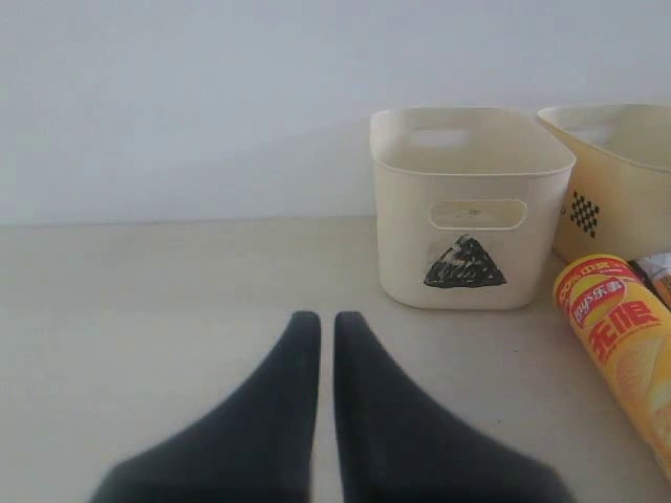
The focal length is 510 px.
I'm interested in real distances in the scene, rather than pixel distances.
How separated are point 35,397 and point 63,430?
0.05 metres

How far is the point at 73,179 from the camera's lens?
26.29 inches

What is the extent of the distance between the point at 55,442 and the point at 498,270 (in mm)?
372

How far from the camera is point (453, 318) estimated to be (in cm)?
48.4

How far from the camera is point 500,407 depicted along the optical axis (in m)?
0.38

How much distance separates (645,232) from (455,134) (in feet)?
0.83

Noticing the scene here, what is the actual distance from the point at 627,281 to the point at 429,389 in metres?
0.18

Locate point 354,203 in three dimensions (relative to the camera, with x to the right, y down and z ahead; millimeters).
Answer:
(30, -33, 688)

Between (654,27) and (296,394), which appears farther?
(654,27)

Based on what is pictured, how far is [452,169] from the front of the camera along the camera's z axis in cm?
65.5

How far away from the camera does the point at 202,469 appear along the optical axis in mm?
54

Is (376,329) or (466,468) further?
(376,329)

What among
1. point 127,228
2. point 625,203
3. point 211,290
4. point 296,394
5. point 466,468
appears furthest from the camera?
point 127,228

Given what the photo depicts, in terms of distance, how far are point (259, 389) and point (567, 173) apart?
40.6cm

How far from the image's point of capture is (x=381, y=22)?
0.57 metres

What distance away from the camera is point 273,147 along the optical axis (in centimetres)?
64.7

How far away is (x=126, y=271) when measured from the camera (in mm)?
586

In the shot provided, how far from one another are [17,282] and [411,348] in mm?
436

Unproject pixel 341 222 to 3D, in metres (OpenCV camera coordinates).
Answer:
(0.012, -0.008, 0.691)

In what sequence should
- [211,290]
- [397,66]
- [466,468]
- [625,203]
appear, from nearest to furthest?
[466,468] < [625,203] < [211,290] < [397,66]

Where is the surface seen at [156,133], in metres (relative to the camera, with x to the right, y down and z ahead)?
(-0.216, -0.116, 0.637)

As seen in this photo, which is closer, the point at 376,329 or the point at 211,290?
the point at 376,329

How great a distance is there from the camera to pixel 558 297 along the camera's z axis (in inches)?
17.74
